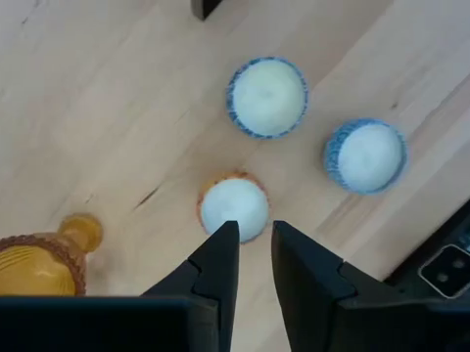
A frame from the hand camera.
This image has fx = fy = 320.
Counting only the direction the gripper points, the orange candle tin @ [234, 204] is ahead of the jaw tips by 13.3 centimetres.
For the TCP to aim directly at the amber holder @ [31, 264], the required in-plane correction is 13.0 centimetres left and 6.1 centimetres down.
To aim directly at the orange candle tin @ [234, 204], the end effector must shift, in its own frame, down.
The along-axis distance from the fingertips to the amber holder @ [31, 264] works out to 6.9 centimetres.
